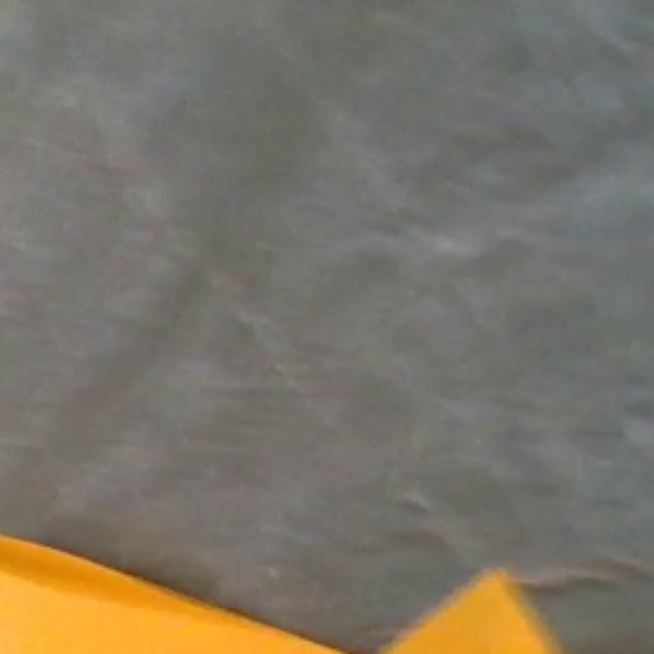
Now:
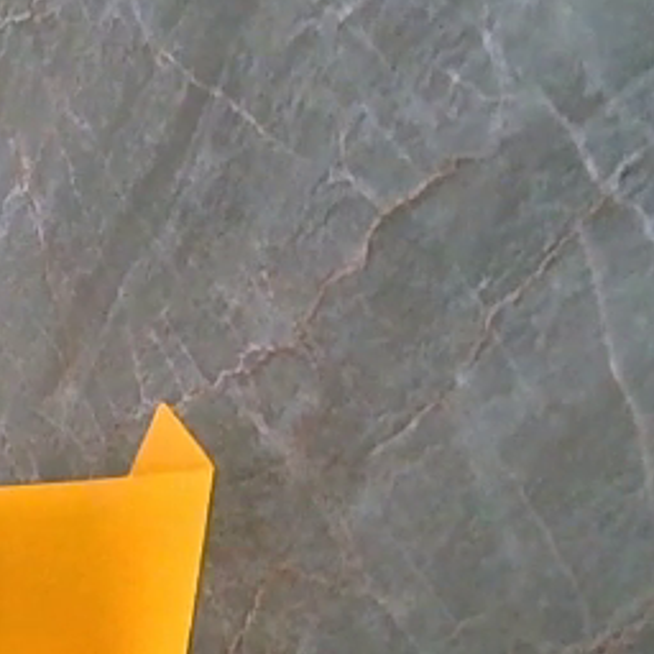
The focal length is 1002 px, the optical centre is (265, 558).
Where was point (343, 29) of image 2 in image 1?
[443, 273]
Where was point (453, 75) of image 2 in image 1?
[637, 432]
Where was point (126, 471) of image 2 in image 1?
moved
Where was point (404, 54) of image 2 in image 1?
[549, 359]
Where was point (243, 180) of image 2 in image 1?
[255, 427]
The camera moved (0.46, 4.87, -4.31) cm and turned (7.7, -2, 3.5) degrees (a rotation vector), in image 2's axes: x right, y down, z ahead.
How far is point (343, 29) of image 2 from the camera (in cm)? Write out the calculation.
In image 1: (443, 273)
Lens distortion: small
Corrected for the turn = (443, 273) rotated by (-7.7, 2, -3.5) degrees = (460, 402)
Disparity in y = 402 − 29 = 373 px
Pixels from centre = 402 − 558 = -156 px
Depth = (focal length × move down − pixels from centre × move ahead) / disparity = (1002 × 4.87 − (-156) × (-4.31)) / 373 = (4879.74 − 672.36) / 373 = 4207.38 / 373 = 11.3 cm
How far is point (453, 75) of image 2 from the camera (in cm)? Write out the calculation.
In image 1: (637, 432)
Lens distortion: small
Corrected for the turn = (637, 432) rotated by (-7.7, 2, -3.5) degrees = (669, 543)
Disparity in y = 543 − 75 = 468 px
Pixels from centre = 543 − 558 = -15 px
Depth = (focal length × move down − pixels from centre × move ahead) / disparity = (1002 × 4.87 − (-15) × (-4.31)) / 468 = (4879.74 − 64.65) / 468 = 4815.09 / 468 = 10.3 cm
